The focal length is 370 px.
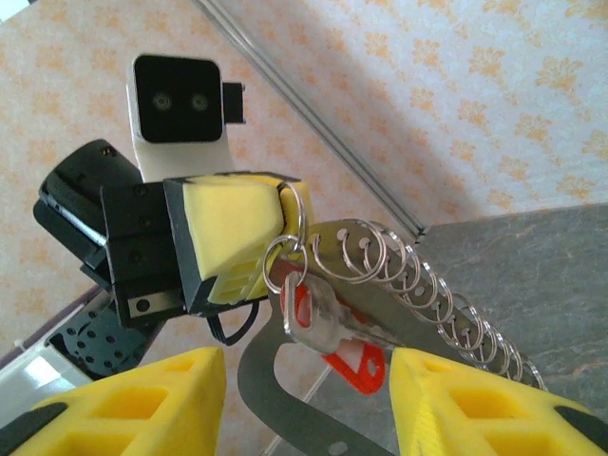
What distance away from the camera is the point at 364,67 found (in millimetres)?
692

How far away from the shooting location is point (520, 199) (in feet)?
2.234

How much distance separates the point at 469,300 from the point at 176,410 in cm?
64.4

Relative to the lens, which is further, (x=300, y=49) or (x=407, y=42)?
(x=300, y=49)

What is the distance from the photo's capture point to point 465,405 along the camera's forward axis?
0.072m

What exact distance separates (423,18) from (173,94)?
0.496 m

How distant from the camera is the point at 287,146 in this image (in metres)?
0.886

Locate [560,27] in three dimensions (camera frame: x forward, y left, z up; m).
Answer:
(0.437, -0.300, 0.235)

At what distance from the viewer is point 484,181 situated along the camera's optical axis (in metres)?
0.710

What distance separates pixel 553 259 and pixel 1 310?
3.065ft

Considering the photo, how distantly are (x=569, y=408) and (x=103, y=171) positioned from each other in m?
0.253

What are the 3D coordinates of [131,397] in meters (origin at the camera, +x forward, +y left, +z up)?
(0.072, 0.034, -0.034)

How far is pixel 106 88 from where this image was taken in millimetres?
751

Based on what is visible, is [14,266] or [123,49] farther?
[123,49]

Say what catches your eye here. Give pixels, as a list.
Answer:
- keyring [427,285]

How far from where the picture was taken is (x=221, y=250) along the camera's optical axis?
0.126 metres

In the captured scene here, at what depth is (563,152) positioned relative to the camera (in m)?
0.554

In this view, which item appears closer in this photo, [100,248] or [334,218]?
[100,248]
